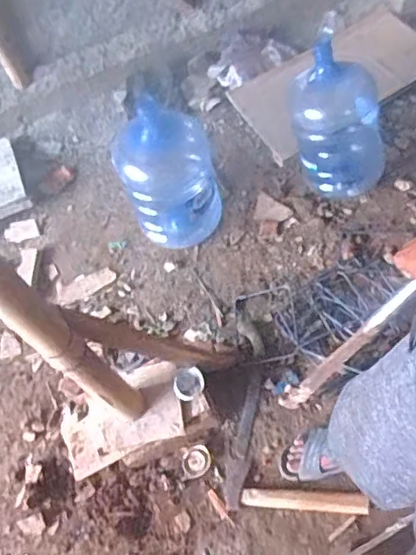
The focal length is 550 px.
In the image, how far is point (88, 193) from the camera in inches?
85.23

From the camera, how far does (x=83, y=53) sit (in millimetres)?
2197

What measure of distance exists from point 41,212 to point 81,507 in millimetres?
1118

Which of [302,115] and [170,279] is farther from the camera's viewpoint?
[170,279]

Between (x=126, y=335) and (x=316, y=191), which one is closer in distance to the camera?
(x=126, y=335)

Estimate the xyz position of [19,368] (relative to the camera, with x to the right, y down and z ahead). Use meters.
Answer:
(-0.573, 0.276, 1.736)

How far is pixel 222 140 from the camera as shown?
7.028ft

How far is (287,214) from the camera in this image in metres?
1.875

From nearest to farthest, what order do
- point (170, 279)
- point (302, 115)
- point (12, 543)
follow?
point (12, 543)
point (302, 115)
point (170, 279)

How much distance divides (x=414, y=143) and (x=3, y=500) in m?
1.808

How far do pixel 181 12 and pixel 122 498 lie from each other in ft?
5.762

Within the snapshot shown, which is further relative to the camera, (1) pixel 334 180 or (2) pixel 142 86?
(2) pixel 142 86

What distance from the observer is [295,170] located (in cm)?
198.4

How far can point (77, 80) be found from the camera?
225.0cm

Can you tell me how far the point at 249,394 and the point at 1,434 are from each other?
725 mm

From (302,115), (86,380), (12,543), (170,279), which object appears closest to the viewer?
(86,380)

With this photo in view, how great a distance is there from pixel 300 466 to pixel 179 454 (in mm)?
324

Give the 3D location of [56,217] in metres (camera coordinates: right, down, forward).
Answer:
(-0.562, -0.225, 2.110)

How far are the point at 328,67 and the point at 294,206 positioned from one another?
1.589ft

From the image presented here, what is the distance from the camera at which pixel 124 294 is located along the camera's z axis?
1819 mm

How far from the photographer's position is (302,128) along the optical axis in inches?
65.95

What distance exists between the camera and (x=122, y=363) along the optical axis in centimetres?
164.5

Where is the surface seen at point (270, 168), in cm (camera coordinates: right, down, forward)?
(23.4, -40.1, 201.2)
